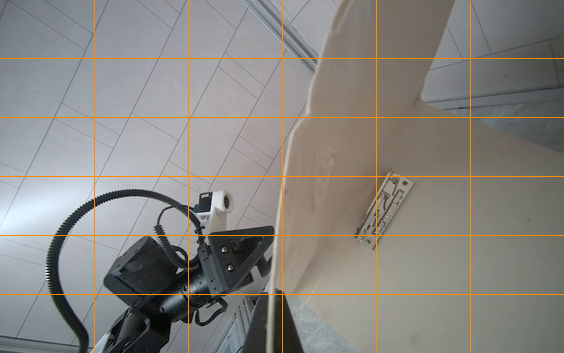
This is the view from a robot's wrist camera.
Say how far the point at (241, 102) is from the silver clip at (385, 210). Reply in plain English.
The Euclidean distance from the point at (241, 102) to the silver clip at (385, 210) measures 48.4cm.

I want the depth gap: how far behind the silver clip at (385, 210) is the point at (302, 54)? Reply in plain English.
Relative to the silver clip at (385, 210), the point at (302, 54) is further back by 33.6cm.

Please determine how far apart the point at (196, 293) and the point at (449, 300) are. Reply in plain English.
Measured in 3D, the distance from the point at (196, 293) to the point at (449, 300) is 29.6cm.

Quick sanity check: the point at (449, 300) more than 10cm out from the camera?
yes

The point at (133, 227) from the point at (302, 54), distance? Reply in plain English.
The distance separating the point at (133, 227) and the point at (302, 54) is roughly 68.4cm.

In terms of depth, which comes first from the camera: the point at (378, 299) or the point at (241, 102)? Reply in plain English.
Measured from the camera, the closer of the point at (378, 299) and the point at (241, 102) is the point at (378, 299).

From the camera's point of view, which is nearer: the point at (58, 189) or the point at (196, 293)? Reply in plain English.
The nearer to the camera, of the point at (58, 189) and the point at (196, 293), is the point at (196, 293).

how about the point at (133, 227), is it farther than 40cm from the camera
yes

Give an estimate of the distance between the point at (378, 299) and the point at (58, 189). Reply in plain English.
A string stretched from the point at (378, 299) to the point at (58, 189) would measure 72.9cm.

